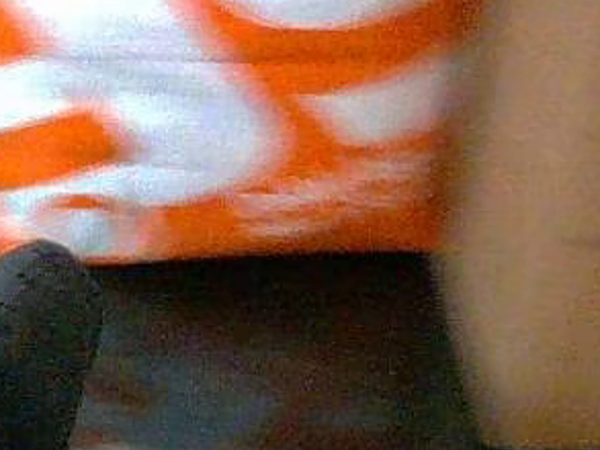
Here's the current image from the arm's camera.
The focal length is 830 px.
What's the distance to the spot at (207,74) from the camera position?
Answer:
Measured from the camera, the spot at (207,74) is 38.0 centimeters away.
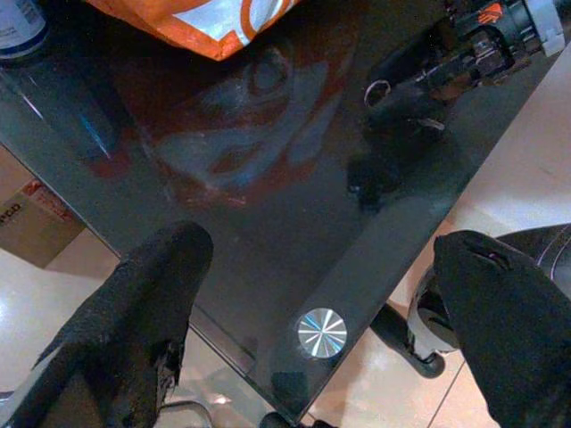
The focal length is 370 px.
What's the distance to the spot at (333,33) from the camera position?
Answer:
Measured from the camera, the spot at (333,33) is 33.2 centimeters away.
